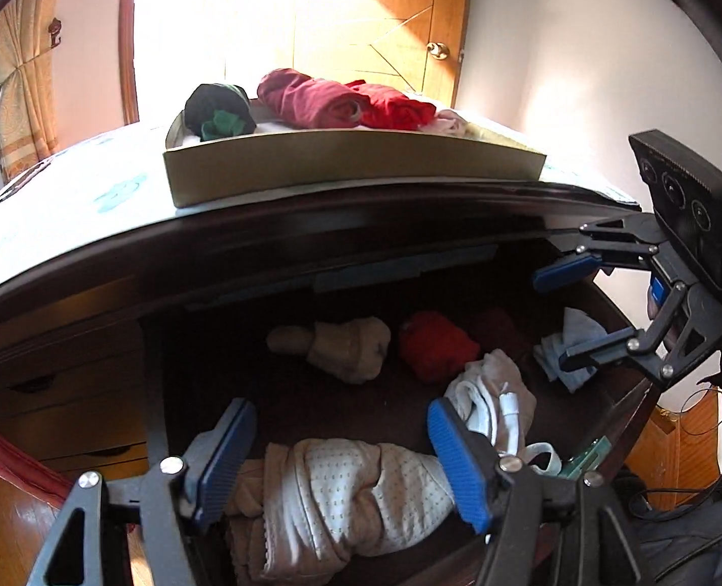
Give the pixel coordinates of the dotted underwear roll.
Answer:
(349, 504)

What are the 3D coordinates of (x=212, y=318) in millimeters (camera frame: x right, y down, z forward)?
(-132, 20, 254)

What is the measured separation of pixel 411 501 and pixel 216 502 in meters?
0.12

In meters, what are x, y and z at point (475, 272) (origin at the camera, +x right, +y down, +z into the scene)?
(0.144, -0.028, 0.378)

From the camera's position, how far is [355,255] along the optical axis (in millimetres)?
188

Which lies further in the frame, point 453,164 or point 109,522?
point 453,164

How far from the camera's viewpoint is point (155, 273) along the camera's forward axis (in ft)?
0.41

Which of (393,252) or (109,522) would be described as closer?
(109,522)

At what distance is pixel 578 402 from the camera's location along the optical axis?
24.3 centimetres

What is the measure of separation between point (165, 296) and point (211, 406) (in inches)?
3.86

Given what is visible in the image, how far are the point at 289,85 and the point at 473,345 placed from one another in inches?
11.65

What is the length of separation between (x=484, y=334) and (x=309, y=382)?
0.553ft

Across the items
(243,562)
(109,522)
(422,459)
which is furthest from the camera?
(422,459)

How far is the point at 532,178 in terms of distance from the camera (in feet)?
0.75

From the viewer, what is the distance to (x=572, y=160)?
0.75m

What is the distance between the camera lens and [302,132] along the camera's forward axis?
0.13 m

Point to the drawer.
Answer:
[622,408]

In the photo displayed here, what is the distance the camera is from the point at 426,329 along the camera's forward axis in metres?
0.25

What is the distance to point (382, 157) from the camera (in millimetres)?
160
